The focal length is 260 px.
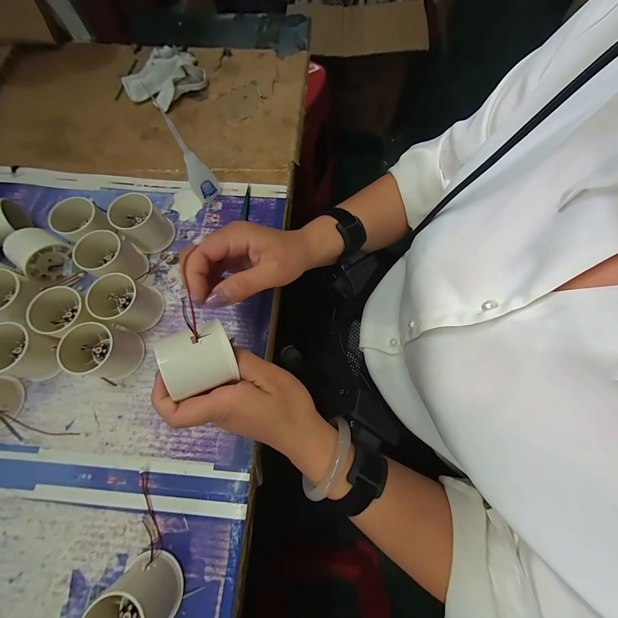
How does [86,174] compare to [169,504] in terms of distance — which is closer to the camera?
[169,504]

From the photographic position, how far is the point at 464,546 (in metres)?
0.22

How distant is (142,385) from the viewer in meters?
0.29

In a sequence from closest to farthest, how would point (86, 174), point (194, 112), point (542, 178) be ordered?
point (542, 178), point (86, 174), point (194, 112)

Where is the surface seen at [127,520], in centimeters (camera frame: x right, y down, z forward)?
(-17.3, 20.2, 24.9)

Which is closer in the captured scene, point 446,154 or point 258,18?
point 446,154

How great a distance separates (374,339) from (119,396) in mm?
297

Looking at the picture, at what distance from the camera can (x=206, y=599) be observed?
0.23m

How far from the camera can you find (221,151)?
1.293 ft

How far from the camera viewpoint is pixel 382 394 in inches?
12.55

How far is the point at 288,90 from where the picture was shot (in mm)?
434

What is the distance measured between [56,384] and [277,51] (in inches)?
24.32

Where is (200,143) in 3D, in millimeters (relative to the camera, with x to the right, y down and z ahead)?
(-165, -251, 397)

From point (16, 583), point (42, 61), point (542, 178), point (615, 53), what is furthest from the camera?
point (42, 61)

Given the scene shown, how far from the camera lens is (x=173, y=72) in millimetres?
405

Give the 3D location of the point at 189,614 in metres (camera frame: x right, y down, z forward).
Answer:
(-0.104, 0.264, 0.226)

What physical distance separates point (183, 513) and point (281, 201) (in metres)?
0.37

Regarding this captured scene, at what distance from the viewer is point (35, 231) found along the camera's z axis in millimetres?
299

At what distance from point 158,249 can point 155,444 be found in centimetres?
23.2

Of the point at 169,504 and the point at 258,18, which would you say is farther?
the point at 258,18

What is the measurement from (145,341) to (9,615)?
250 mm

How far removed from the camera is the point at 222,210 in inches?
14.20

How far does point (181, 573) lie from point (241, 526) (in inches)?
2.44
